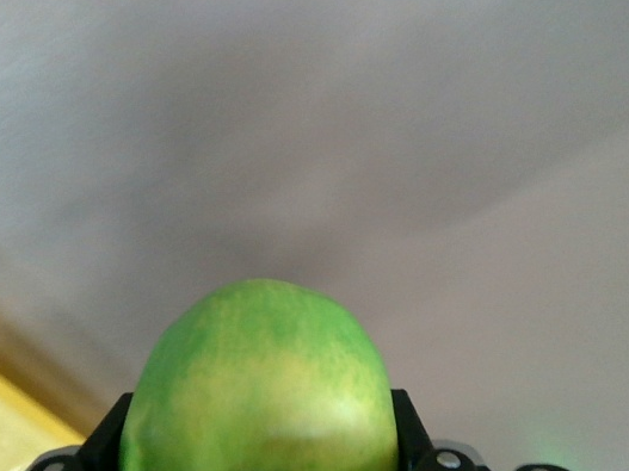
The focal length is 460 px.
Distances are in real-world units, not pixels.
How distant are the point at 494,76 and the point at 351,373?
16.6cm

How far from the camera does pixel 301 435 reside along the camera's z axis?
10.2 cm

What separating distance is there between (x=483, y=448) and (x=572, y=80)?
0.300 m

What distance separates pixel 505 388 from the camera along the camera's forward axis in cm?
34.2

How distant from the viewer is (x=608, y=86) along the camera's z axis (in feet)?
0.728

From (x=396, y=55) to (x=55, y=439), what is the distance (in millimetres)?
321

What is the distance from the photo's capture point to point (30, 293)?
270 mm

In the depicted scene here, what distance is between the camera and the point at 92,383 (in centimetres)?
31.6

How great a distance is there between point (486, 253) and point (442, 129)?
85 mm

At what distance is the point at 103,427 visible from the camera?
12.5 cm

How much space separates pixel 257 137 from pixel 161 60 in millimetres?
55

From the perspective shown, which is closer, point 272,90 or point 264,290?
point 264,290

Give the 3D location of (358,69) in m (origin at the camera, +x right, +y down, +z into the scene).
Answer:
(0.020, -0.075, 0.210)

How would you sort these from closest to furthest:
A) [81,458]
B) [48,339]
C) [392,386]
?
[81,458] → [48,339] → [392,386]

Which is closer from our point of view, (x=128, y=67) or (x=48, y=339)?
(x=128, y=67)

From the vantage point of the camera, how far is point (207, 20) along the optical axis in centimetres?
19.5

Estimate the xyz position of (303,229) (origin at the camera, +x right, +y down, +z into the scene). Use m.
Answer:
(-0.006, -0.003, 0.256)

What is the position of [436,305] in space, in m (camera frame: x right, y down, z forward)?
(0.076, 0.044, 0.293)

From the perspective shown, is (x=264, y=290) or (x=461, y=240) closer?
(x=264, y=290)

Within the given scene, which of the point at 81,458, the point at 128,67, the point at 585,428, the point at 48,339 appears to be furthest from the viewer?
the point at 585,428

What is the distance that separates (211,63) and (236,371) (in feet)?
0.490

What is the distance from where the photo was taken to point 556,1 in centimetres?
20.0

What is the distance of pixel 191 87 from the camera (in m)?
0.209
